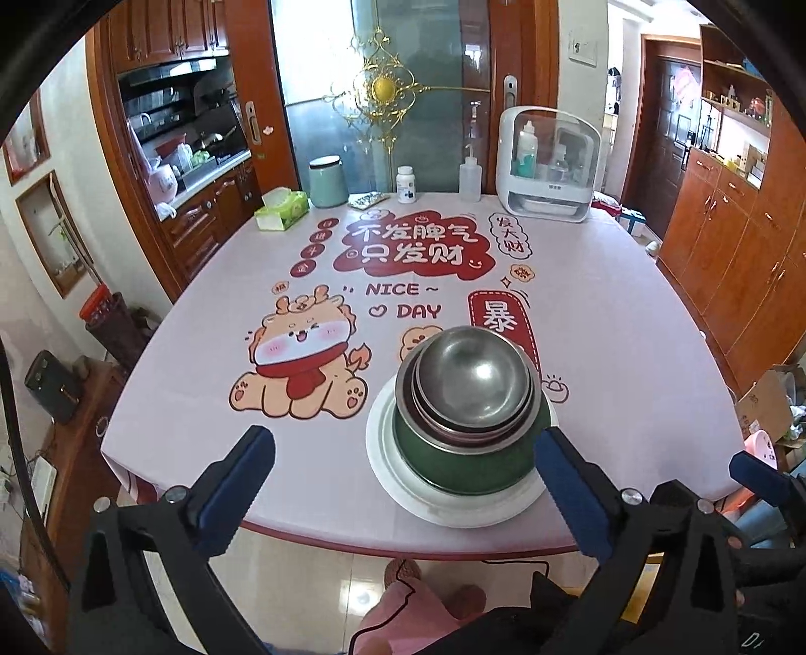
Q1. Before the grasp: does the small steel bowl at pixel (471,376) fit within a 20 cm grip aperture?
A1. yep

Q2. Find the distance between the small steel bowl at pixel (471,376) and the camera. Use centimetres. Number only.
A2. 29.4

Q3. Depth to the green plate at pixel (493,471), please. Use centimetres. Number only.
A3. 27.0

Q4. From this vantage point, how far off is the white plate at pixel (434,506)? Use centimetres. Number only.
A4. 28.0

